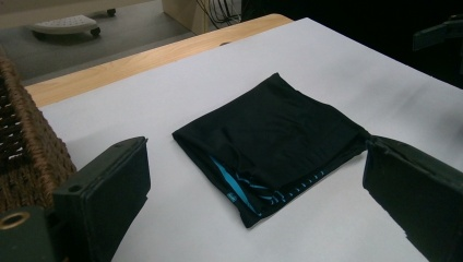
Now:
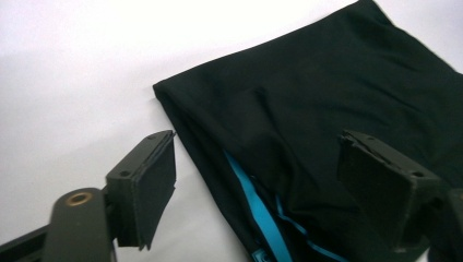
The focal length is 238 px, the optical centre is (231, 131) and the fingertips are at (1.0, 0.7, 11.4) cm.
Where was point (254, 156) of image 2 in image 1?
[222, 154]
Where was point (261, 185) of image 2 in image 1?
[227, 166]
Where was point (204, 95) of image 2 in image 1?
[197, 133]
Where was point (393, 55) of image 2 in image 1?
[289, 100]
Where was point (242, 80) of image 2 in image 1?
[215, 124]
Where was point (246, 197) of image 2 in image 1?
[222, 173]
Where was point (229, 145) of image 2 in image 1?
[210, 151]
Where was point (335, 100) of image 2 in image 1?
[261, 126]
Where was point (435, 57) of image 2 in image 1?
[307, 98]
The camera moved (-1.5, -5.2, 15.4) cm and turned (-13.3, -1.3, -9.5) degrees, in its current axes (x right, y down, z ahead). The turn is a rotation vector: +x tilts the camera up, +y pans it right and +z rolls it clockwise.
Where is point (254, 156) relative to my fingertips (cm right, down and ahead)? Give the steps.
Match in image 1: (222, 154)
Lens distortion: small
Corrected for the turn = (222, 154) rotated by (13.3, 1.3, 9.5) degrees = (228, 97)
Shift in y = 97 - 156 = -59 px
Pixels from centre = 97 - 131 = -34 px
Depth = (focal length · move down - pixels from centre · move ahead) / shift = (238 · (-5.2) - (-34) · 15.4) / (-59) = (-1237.6 - (-523.6)) / (-59) = -714 / (-59) = 12.1 cm
Right of the camera = (x - centre x) · depth / focal length = (254 - 231) · 12.1 / 238 = 1.2 cm
Down from the camera = (y - centre y) · depth / focal length = (156 - 131) · 12.1 / 238 = 1.3 cm
From the fingertips = (right, down, depth) - fingertips = (1.2, 1.3, 12.1) - (1.0, 0.7, 11.4) = (0.2, 0.6, 0.7) cm
Between the fingers? maybe
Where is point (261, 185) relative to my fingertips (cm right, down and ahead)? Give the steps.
Match in image 1: (227, 166)
Lens distortion: small
Corrected for the turn = (227, 166) rotated by (13.3, 1.3, 9.5) degrees = (231, 110)
Shift in y = 110 - 185 = -75 px
Pixels from centre = 110 - 131 = -21 px
Depth = (focal length · move down - pixels from centre · move ahead) / shift = (238 · (-5.2) - (-21) · 15.4) / (-75) = (-1237.6 - (-323.4)) / (-75) = -914.2 / (-75) = 12.2 cm
Right of the camera = (x - centre x) · depth / focal length = (261 - 231) · 12.2 / 238 = 1.5 cm
Down from the camera = (y - centre y) · depth / focal length = (185 - 131) · 12.2 / 238 = 2.8 cm
From the fingertips = (right, down, depth) - fingertips = (1.5, 2.8, 12.2) - (1.0, 0.7, 11.4) = (0.5, 2.1, 0.8) cm
Between the fingers? no
